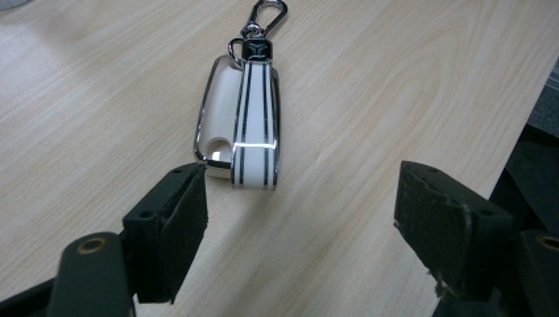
**Question:** Say how much deeper the spot at pixel (348, 156) sits than the key fob at (244, 119).
(A) 26 mm
(B) 38 mm
**Answer:** A

**Question:** Can you tell how far the spot at pixel (543, 45) is from the camera?
(A) 91 mm
(B) 132 mm
(C) 63 mm
(D) 190 mm
**Answer:** D

**Question:** What depth would a depth sensor at the camera report for the spot at pixel (381, 151)?
(A) 148 mm
(B) 76 mm
**Answer:** A

**Question:** So is the spot at pixel (33, 272) further from the camera than 48 mm, would you say?
(A) No
(B) Yes
**Answer:** B

